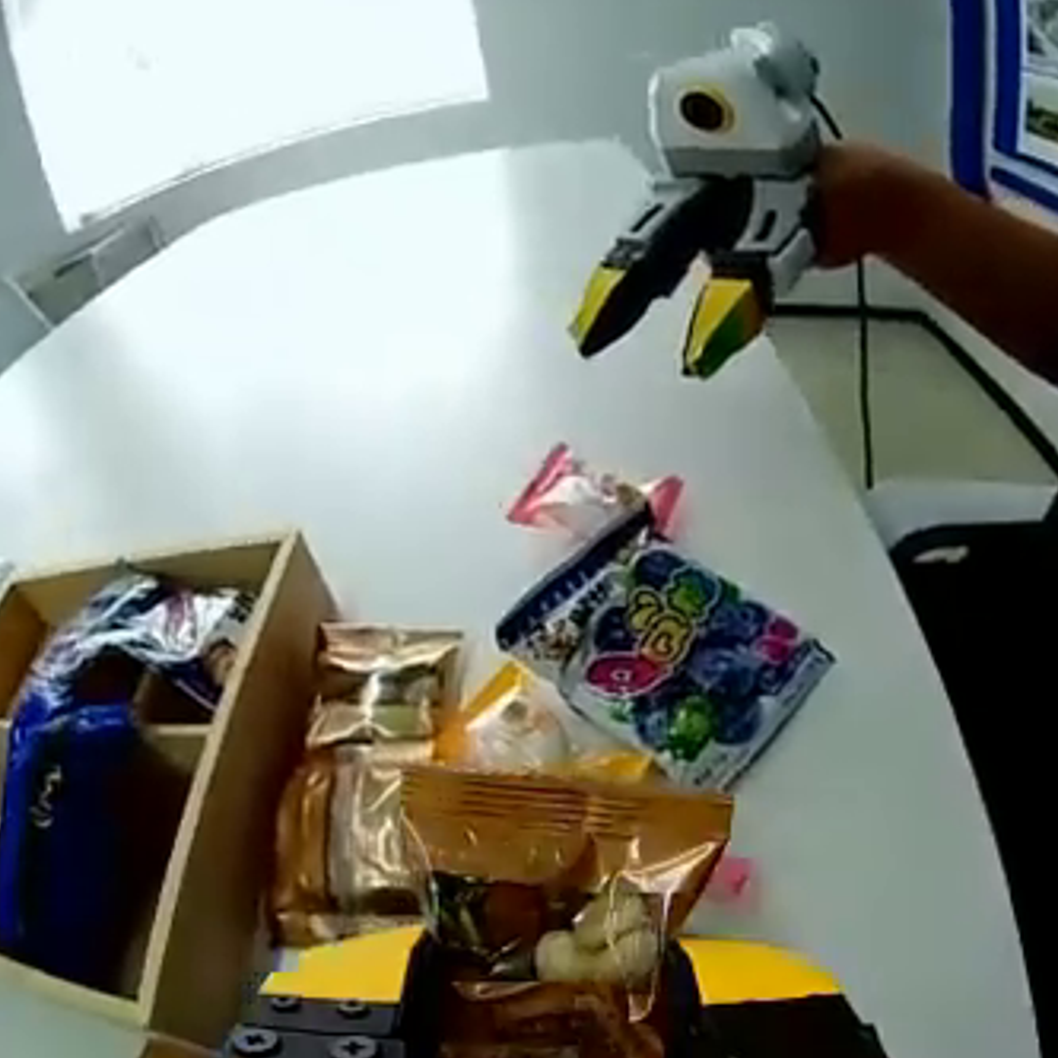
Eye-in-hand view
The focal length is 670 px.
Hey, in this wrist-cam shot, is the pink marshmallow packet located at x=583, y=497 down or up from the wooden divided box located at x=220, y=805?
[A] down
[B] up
B

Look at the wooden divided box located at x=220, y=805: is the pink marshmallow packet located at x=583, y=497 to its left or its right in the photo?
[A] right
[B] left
A

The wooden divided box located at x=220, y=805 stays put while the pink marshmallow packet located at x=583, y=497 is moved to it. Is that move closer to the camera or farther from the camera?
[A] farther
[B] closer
B

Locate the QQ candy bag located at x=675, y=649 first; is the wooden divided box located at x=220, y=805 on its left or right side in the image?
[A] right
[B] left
B

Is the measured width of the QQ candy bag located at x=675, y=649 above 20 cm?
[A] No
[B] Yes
A

